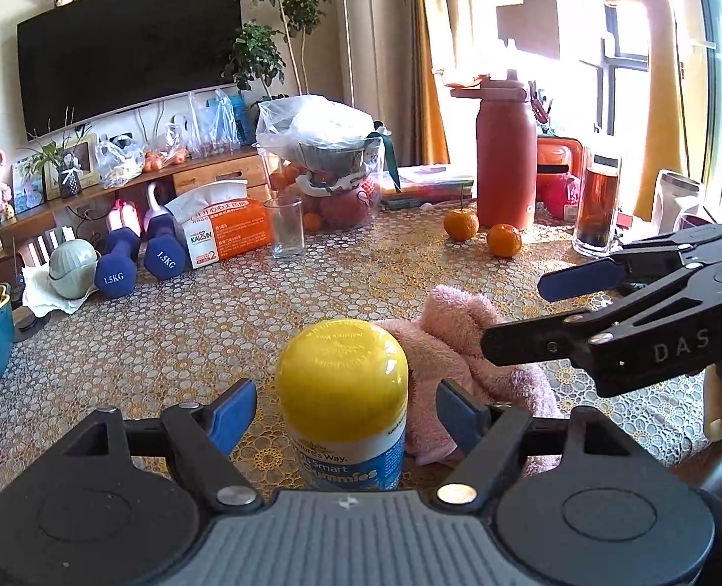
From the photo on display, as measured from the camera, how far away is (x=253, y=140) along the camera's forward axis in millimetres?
1714

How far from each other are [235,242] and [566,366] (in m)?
0.450

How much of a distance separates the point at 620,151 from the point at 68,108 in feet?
6.766

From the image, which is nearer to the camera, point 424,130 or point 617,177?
point 617,177

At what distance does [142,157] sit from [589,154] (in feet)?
5.356

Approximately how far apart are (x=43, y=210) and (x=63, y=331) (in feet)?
4.785

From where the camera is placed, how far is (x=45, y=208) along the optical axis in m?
1.265

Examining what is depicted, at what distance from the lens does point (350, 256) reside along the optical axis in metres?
0.513

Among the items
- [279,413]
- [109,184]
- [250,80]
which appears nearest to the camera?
[279,413]

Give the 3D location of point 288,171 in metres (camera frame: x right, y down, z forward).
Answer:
(-0.116, -0.196, 0.578)

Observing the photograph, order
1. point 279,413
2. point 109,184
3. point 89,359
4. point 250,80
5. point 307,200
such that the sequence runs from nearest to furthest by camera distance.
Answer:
point 279,413 < point 89,359 < point 307,200 < point 109,184 < point 250,80

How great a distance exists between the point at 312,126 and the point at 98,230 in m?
1.615

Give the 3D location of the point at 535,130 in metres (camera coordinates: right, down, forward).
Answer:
(0.271, -0.251, 0.499)

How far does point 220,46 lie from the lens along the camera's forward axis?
1427mm

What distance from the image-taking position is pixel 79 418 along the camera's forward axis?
25.5 centimetres

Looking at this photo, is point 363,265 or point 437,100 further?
point 437,100

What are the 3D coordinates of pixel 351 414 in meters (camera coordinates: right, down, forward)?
(-0.003, 0.050, 0.148)

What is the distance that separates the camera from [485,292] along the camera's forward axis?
409mm

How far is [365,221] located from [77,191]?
1.600 metres

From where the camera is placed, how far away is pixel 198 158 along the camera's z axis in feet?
5.189

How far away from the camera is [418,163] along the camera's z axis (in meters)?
1.633

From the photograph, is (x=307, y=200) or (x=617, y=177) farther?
(x=307, y=200)

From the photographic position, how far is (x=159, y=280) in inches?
18.96
